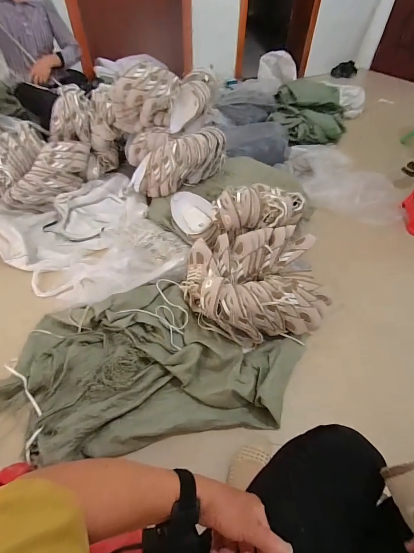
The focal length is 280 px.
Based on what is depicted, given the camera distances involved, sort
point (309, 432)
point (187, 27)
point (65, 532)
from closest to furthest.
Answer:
point (65, 532), point (309, 432), point (187, 27)

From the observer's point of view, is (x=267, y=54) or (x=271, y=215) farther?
(x=267, y=54)

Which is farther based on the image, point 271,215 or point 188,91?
point 188,91

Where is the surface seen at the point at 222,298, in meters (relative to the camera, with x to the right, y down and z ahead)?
(0.049, 0.069, 0.881)

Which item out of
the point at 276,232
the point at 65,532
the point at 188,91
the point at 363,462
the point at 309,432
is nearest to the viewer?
the point at 65,532

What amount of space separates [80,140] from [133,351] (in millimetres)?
1209

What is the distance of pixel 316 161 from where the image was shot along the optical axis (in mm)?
1557

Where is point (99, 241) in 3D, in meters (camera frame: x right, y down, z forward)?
(-0.483, -0.160, 1.280)

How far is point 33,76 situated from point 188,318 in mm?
1540

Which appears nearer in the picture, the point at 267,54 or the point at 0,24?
the point at 0,24

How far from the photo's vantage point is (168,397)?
848 mm

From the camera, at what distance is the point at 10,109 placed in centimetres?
173.4

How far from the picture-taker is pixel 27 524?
22.2 cm

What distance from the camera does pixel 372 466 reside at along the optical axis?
0.42m

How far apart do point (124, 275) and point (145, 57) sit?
204.8cm

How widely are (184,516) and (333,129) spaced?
217.6 centimetres

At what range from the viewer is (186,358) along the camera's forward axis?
0.86 m

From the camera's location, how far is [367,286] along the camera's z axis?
1.54 metres

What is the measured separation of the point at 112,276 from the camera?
108.2cm

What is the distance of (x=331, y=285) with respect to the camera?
164.7 centimetres

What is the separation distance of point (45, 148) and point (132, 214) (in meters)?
0.57

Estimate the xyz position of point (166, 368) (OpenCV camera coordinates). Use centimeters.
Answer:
(-12.4, 28.2, 87.4)

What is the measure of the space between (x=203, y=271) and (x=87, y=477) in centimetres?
74.7
